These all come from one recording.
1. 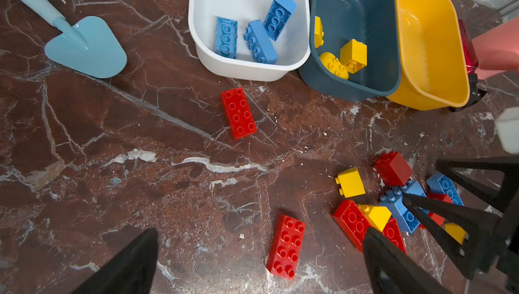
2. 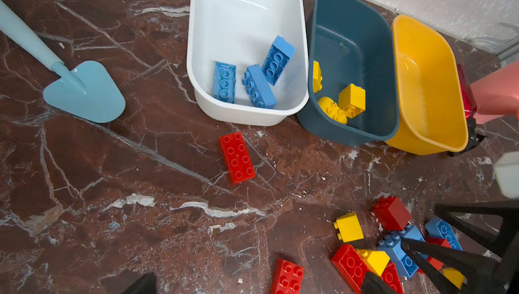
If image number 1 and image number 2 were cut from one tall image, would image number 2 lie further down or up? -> up
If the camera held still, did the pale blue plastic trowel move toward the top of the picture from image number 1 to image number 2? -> no
